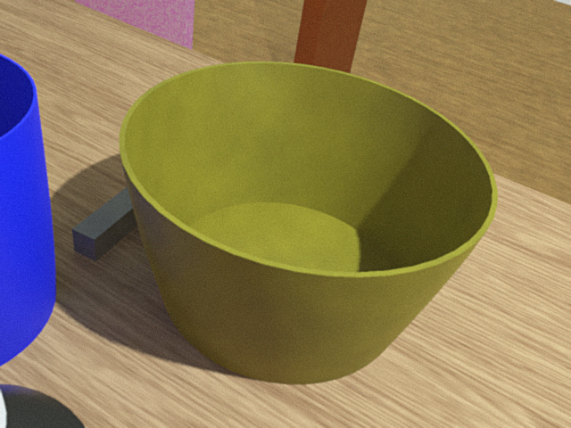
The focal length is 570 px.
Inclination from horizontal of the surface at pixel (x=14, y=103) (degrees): 90 deg
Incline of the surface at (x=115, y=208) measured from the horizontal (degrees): 0 deg
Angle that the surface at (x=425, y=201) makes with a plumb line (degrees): 12 deg
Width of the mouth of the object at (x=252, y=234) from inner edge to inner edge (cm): 17cm
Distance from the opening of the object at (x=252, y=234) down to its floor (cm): 9cm
